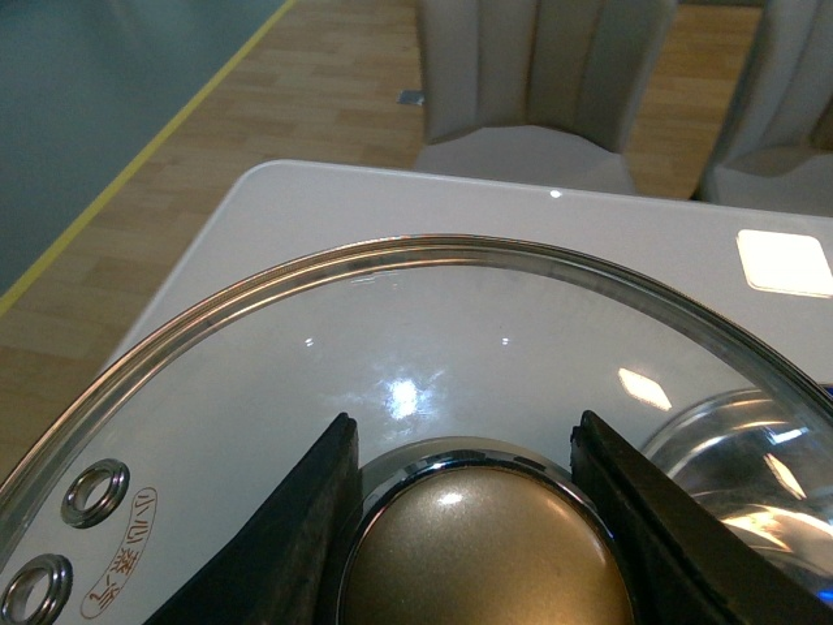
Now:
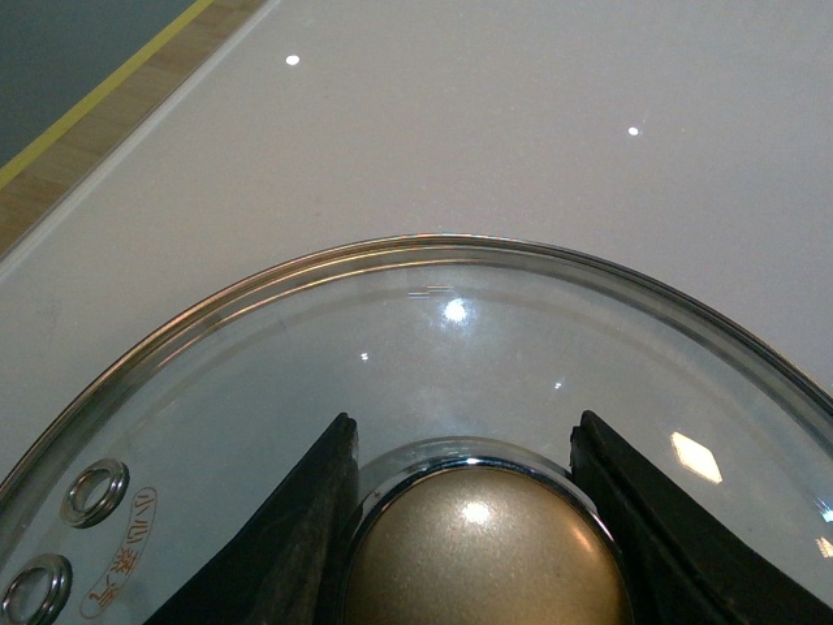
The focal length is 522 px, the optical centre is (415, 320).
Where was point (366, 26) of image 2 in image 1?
hidden
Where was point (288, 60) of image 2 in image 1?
hidden
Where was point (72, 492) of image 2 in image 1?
moved
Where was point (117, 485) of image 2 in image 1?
moved
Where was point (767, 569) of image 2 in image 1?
on the gripper
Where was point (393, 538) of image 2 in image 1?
moved
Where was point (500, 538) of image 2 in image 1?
moved
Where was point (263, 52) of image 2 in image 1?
hidden
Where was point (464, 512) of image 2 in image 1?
moved
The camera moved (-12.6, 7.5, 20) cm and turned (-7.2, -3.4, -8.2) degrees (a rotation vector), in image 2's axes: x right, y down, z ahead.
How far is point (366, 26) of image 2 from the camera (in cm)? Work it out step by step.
Same point in image 1: hidden, so can't triangulate
Depth by eye ≈ 29.5 cm
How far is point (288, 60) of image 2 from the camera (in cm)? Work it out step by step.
Same point in image 1: hidden, so can't triangulate
Depth by eye ≈ 27.6 cm
